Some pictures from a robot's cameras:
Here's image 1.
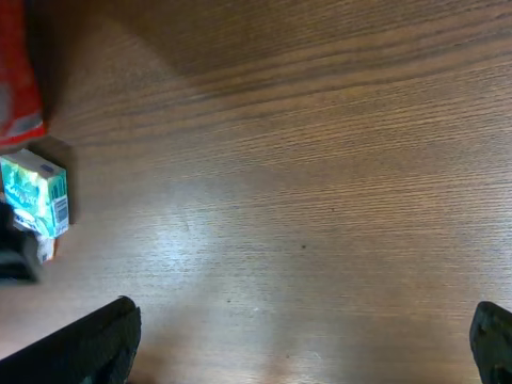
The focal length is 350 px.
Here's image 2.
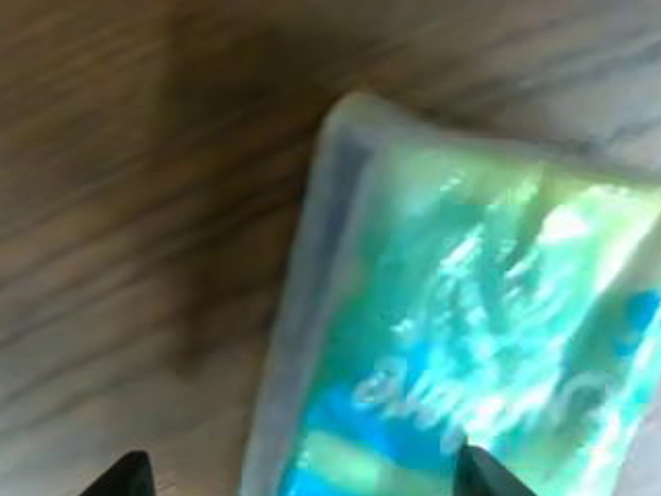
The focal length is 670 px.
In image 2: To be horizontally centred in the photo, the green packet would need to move left.
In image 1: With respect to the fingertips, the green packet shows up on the left side of the frame.
